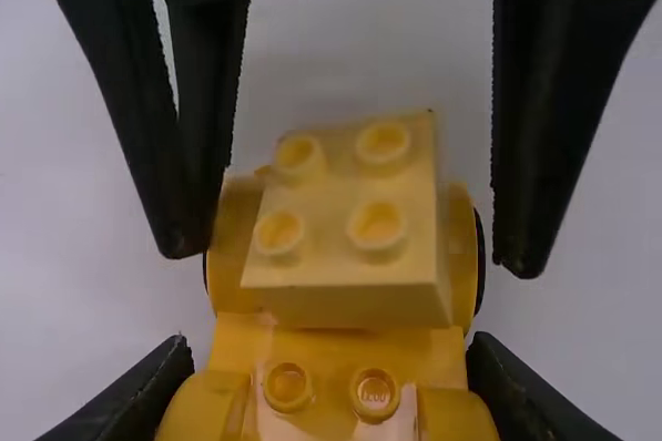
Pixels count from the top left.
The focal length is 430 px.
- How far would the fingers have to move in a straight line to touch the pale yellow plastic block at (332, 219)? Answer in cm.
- Roughly 4 cm.
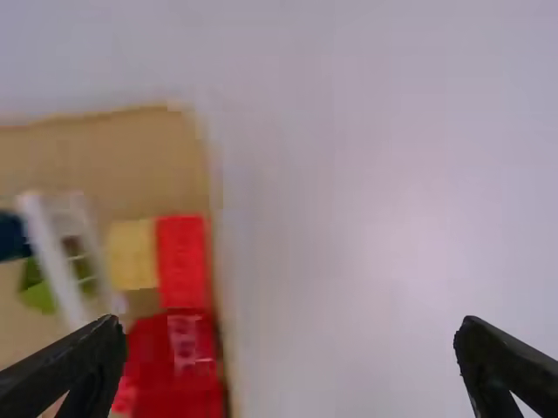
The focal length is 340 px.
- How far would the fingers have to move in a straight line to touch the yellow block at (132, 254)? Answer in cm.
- Roughly 17 cm.
